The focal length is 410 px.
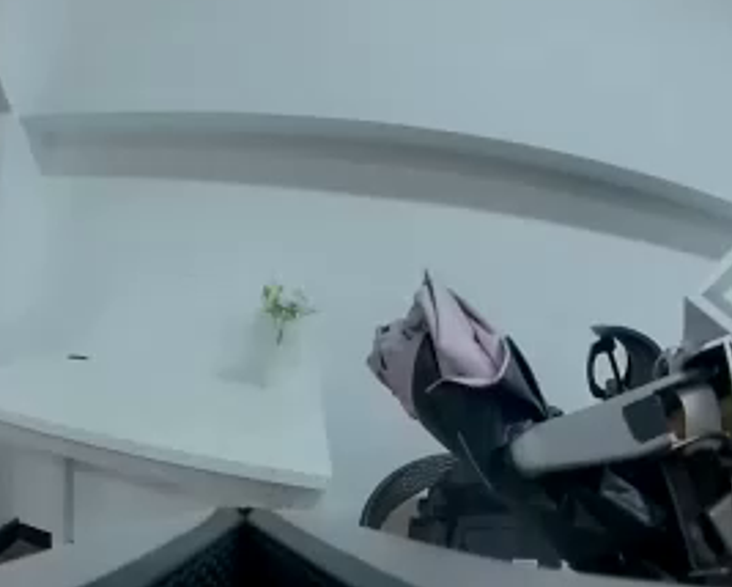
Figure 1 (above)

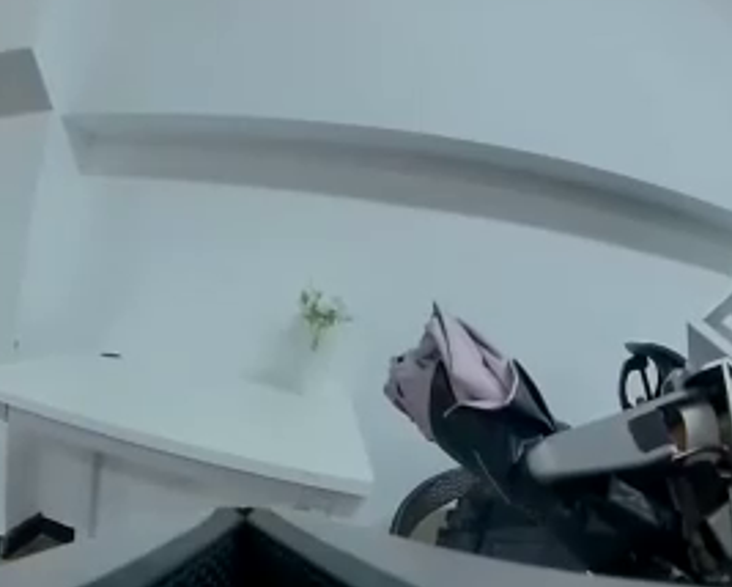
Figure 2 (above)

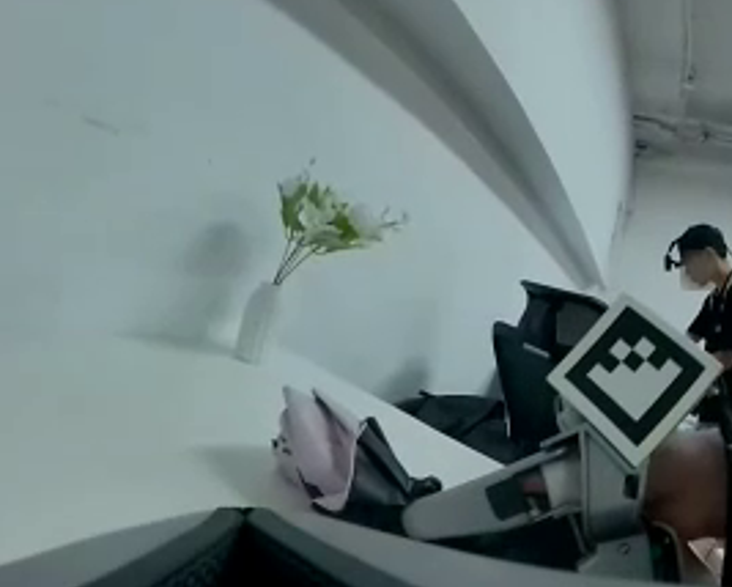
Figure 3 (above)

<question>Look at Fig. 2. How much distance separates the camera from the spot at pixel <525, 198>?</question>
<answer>1246 millimeters.</answer>
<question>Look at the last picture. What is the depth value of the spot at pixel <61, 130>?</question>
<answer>387 millimeters.</answer>
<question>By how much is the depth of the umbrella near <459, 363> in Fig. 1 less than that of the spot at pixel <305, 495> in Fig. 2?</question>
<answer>352 millimeters.</answer>
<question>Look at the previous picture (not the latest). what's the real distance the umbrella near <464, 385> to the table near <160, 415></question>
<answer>604 millimeters.</answer>
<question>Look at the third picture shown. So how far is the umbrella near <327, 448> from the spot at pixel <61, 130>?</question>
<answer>467 millimeters.</answer>
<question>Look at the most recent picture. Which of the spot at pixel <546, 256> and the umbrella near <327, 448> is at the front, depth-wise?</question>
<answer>The umbrella near <327, 448>.</answer>
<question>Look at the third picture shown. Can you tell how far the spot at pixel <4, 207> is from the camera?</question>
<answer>351 millimeters.</answer>
